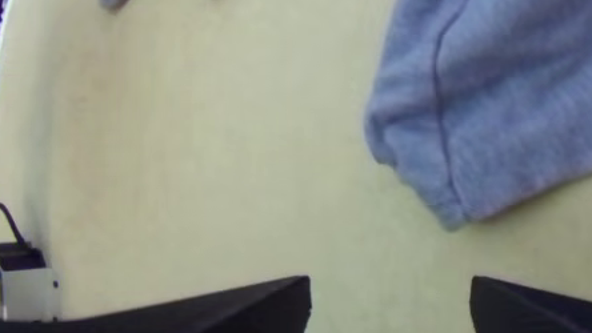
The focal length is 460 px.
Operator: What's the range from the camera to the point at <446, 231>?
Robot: I'd estimate 17.7 centimeters.
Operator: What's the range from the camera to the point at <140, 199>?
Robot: I'd estimate 30.3 centimeters.
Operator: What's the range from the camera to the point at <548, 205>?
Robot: I'd estimate 15.2 centimeters.
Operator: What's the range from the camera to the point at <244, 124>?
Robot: I'd estimate 24.4 centimeters.
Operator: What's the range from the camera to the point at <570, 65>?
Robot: I'd estimate 14.7 centimeters.
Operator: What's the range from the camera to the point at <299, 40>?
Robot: I'd estimate 22.4 centimeters.
